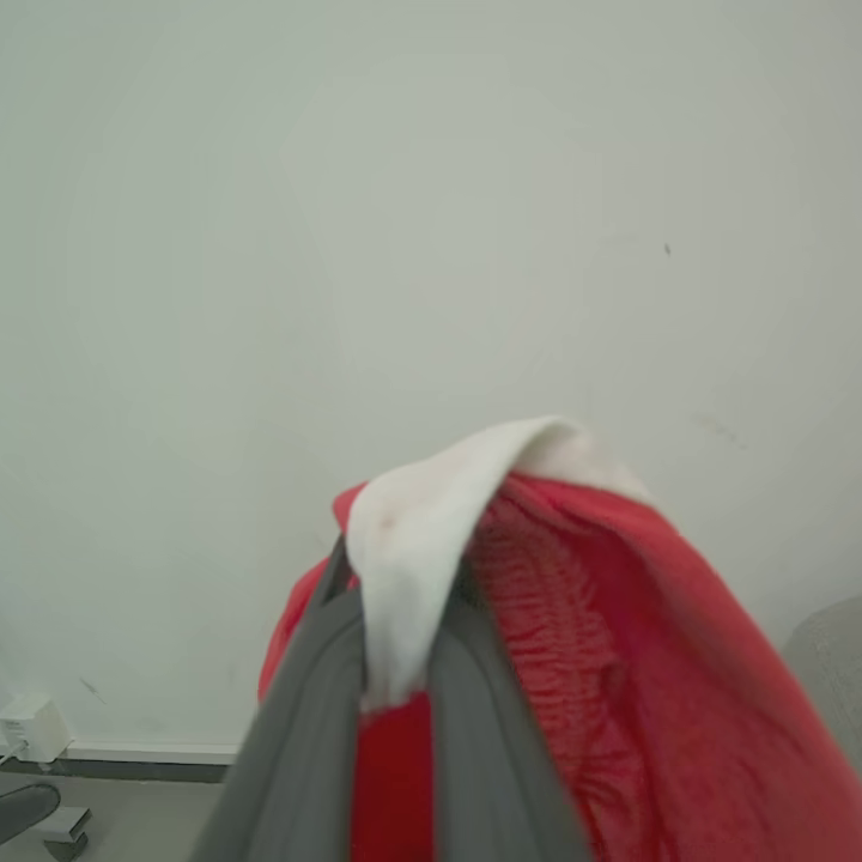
Input: Hey, how wide's the wall socket near column 32, row 727? (in millimetres)
Output: roughly 102mm
